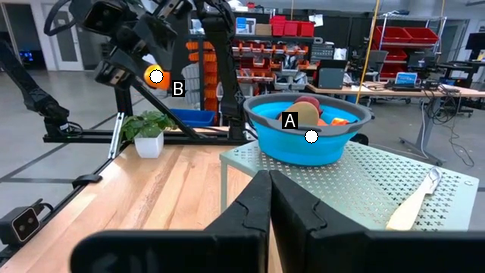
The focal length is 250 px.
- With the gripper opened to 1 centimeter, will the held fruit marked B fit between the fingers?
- no
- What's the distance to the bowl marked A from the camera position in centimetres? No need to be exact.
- roughly 32 centimeters
